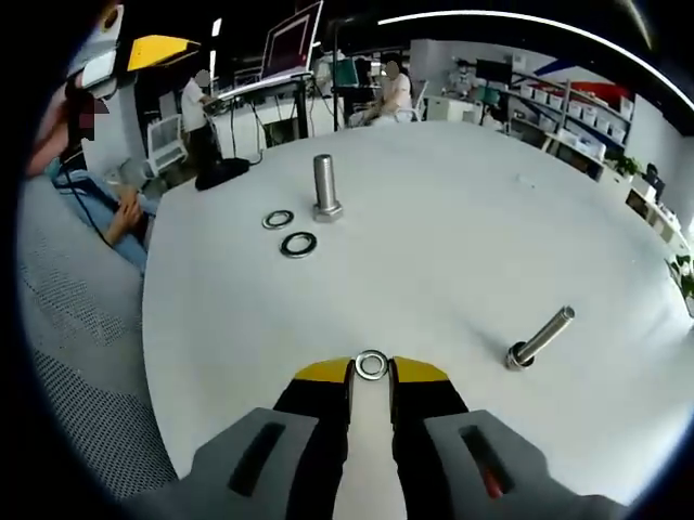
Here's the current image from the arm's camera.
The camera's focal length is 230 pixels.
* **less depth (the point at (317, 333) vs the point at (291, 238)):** The point at (317, 333)
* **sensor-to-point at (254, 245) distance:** 195mm
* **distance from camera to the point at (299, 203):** 248mm
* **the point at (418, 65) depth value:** 4257mm
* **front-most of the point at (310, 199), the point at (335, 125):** The point at (310, 199)
